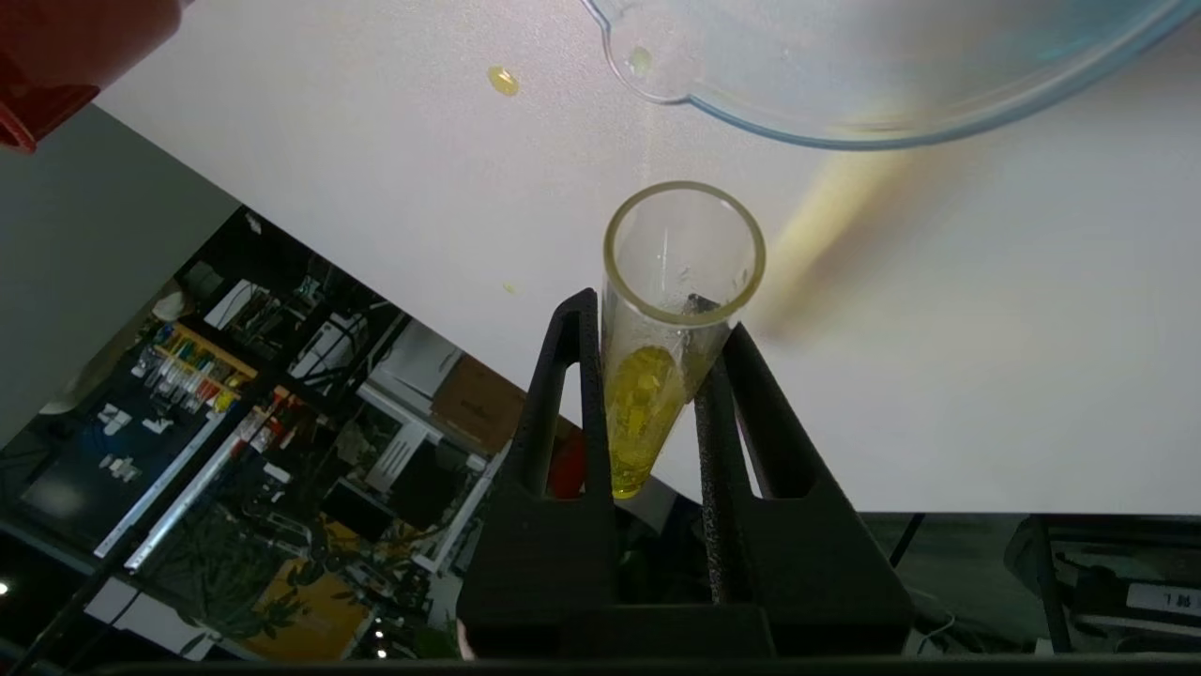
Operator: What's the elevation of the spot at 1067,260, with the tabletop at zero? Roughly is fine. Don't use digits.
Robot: Zero inches
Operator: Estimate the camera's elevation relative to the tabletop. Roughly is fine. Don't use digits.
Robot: Five inches
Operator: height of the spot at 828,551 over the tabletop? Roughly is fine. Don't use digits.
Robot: Four inches
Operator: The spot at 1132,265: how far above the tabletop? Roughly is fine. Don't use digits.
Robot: Zero inches
